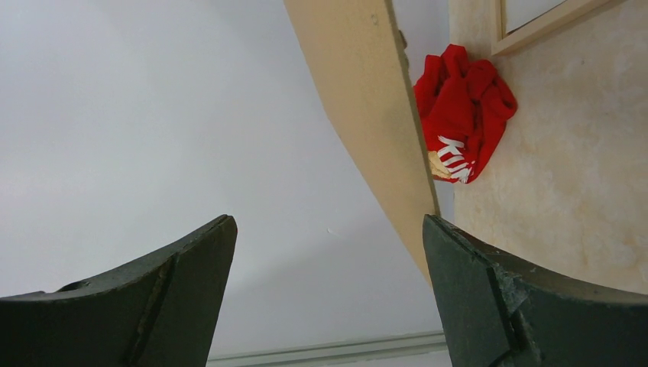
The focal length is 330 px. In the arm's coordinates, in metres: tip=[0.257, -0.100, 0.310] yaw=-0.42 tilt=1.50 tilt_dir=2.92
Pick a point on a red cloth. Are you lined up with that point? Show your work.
Red cloth: pixel (466, 103)
Where the gripper would land, going straight down: right of the image
Offset right in the image ≈ -0.266 m
Offset up in the image ≈ -0.227 m
Image right, in the arm's axes = (cos(yaw), sin(yaw)) = (cos(-0.42), sin(-0.42)) = (0.913, -0.408)
Image up, in the arm's axes = (-sin(yaw), cos(yaw)) = (0.408, 0.913)
Move = offset right × image right + offset up × image up = -0.266 × (0.913, -0.408) + (-0.227) × (0.408, 0.913) = (-0.335, -0.099) m
Goal = tip + move = (0.257, -0.100) + (-0.335, -0.099) = (-0.078, -0.199) m
Distance to move = √((-0.335)² + (-0.099)²) = 0.349 m
Lined up (within 0.02 m)? 0.349 ≥ 0.02, so no
